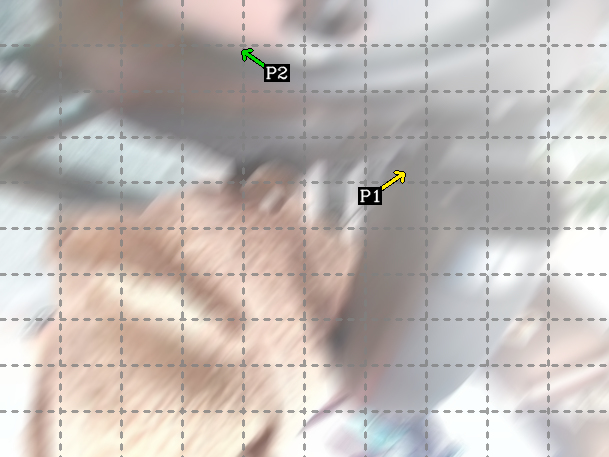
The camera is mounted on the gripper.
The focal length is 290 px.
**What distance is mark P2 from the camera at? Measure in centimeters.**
4.7

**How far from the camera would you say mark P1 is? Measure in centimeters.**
5.7

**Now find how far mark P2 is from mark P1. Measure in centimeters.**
3.6

